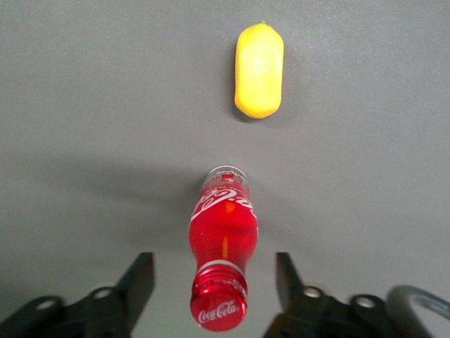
Query: Planning a pinch grasp: is the lemon narrower than the 70 mm finger gap?
Options: No | Yes
Result: Yes
Query: What's the physical length of the lemon?
Options: 81 mm | 56 mm
Result: 81 mm
Query: Nearer to camera: the bottle, or the lemon?
Options: the bottle | the lemon
Result: the bottle
